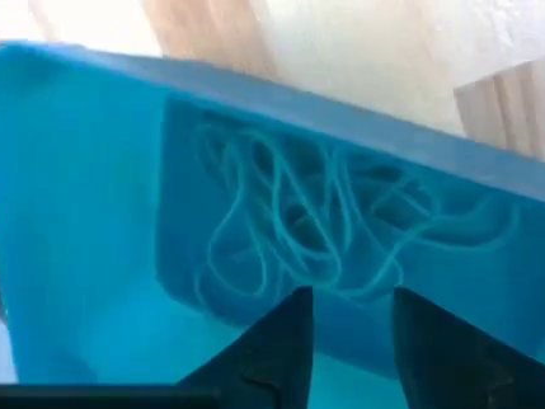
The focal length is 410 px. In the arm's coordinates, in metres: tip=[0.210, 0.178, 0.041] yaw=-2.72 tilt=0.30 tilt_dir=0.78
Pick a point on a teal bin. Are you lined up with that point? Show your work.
Teal bin: at (201, 189)
Where the gripper would land: (379, 227)
Gap right in the image ≈ -0.070 m
Gap up in the image ≈ 0.007 m
Image right, in the arm's axes = (cos(yaw), sin(yaw)) = (cos(-2.72), sin(-2.72)) = (-0.912, -0.409)
Image up, in the arm's axes = (-sin(yaw), cos(yaw)) = (0.409, -0.912)
Move = gap right * image right + gap up * image up = -0.070 * (-0.912, -0.409) + 0.007 * (0.409, -0.912) = (0.067, 0.022) m
Goal = tip + move = (0.210, 0.178) + (0.067, 0.022) = (0.277, 0.200) m
Distance to move = sqrt(0.067^2 + 0.022^2) = 0.071 m
Lined up (within 0.02 m)? 0.071 >= 0.02, so no
